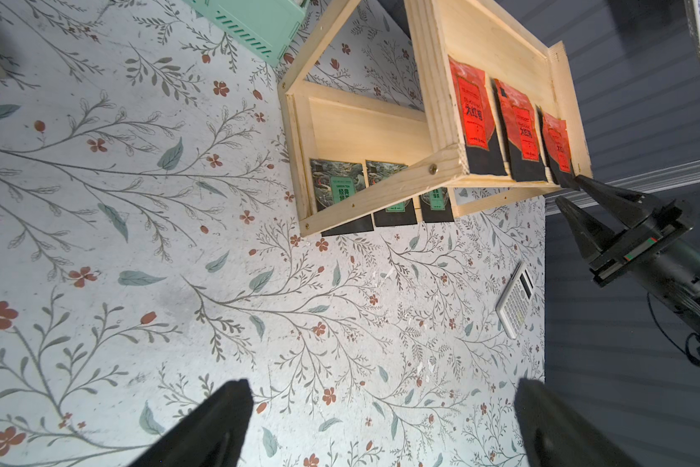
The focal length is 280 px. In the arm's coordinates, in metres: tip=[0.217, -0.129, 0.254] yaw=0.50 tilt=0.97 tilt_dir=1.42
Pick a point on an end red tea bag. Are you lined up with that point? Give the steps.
End red tea bag: at (559, 150)
Where the gripper would land if lowered straight down: (216, 340)
Error right in the image ≈ 0.288 m
Error up in the image ≈ 0.196 m
Image right, in the arm's axes = (cos(yaw), sin(yaw)) = (cos(0.50), sin(0.50)) = (0.878, 0.479)
Image up, in the arm's axes = (-sin(yaw), cos(yaw)) = (-0.479, 0.878)
Move = error right × image right + error up × image up = 0.288 × (0.878, 0.479) + 0.196 × (-0.479, 0.878) = (0.159, 0.310) m
Goal = tip + move = (0.217, -0.129) + (0.159, 0.310) = (0.376, 0.181) m
Distance to move = √(0.159² + 0.310²) = 0.348 m
Lined up (within 0.02 m)? 0.348 ≥ 0.02, so no
